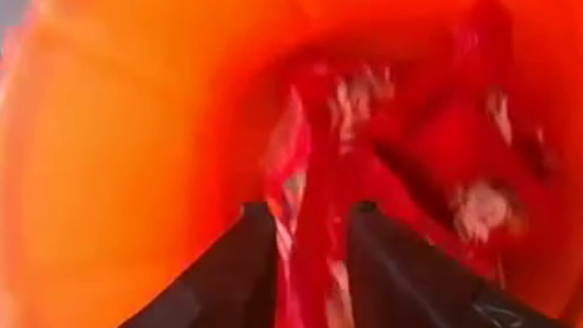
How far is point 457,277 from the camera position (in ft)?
0.256

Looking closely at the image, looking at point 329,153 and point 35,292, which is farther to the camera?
point 329,153

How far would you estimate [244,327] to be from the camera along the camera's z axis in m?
0.064

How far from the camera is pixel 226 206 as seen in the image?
0.790 feet

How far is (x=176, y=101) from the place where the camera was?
206 millimetres

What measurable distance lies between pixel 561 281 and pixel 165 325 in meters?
0.172

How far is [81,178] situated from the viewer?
0.173 meters

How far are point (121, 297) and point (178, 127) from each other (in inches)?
2.48

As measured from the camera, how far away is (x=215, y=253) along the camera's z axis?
0.084m

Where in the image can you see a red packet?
(307, 286)

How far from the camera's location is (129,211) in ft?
0.631

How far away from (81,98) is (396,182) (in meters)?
0.105

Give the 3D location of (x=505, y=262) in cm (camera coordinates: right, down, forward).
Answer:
(7.1, 3.3, 20.6)

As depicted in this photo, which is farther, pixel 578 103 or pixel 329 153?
pixel 329 153

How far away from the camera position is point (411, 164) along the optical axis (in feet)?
0.680

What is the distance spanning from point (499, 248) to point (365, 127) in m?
0.060

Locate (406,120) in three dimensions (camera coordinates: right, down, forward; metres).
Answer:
(0.040, -0.016, 0.213)
